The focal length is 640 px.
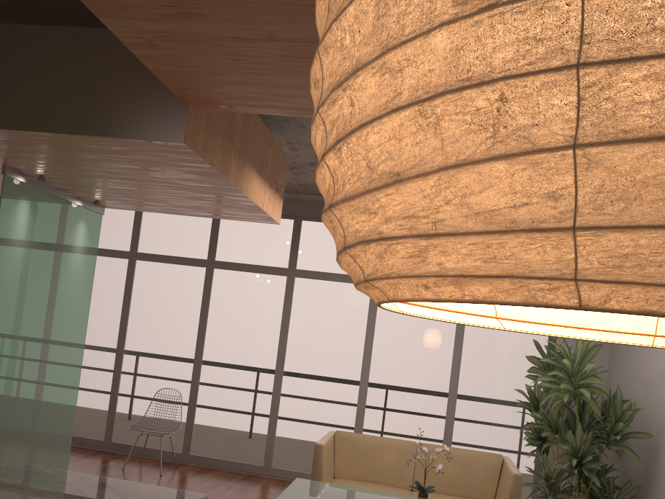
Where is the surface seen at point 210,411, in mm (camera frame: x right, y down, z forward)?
(-1474, 1949, 7499)

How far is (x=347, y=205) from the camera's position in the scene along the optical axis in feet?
1.03

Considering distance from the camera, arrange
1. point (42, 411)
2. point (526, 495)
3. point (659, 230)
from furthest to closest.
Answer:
1. point (526, 495)
2. point (42, 411)
3. point (659, 230)

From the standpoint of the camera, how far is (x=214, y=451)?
24.3 feet

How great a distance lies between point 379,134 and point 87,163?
4.02 m

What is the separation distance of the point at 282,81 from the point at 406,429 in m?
5.27

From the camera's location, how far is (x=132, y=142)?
337 centimetres

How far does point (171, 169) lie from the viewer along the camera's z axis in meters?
3.87

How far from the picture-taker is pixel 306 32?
2.32m

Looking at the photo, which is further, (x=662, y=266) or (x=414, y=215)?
(x=414, y=215)

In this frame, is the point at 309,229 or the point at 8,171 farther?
the point at 309,229

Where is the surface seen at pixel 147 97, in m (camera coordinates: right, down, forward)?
(-0.95, -0.77, 3.34)

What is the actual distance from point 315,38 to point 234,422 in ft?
19.4

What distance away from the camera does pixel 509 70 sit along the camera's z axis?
0.77ft

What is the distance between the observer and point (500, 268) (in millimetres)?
255

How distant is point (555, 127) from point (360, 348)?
7.23 m

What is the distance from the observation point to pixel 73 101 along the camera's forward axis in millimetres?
3395

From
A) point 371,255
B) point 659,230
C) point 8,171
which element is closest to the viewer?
point 659,230

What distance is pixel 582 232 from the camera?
9.0 inches

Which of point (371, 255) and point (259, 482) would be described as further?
point (259, 482)

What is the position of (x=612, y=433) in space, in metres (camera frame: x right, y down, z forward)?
(2.33, 1.53, 5.19)

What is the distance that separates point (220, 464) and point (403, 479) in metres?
2.56

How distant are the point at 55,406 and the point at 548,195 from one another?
552 cm
